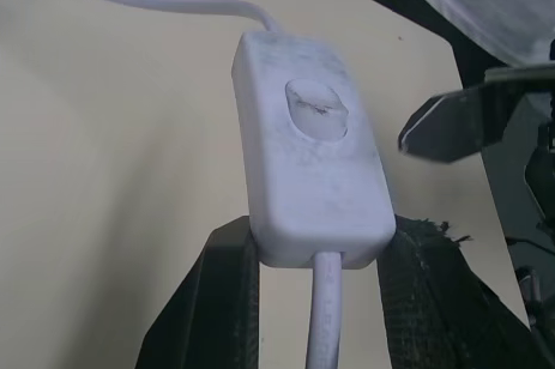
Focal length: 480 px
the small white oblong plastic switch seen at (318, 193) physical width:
2.7 centimeters.
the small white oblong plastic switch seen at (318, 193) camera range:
8.7 centimeters.
